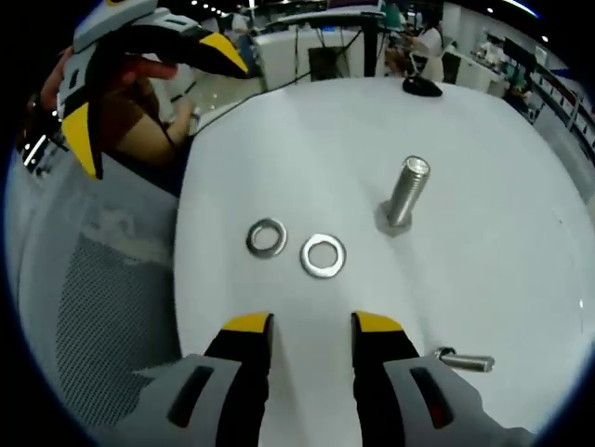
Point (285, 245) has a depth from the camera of 0.161 meters.
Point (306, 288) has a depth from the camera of 0.142 meters.
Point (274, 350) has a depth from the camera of 0.120 meters.
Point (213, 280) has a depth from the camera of 0.152 meters.
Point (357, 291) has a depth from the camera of 0.135 meters.
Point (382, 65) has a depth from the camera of 1.406 meters.
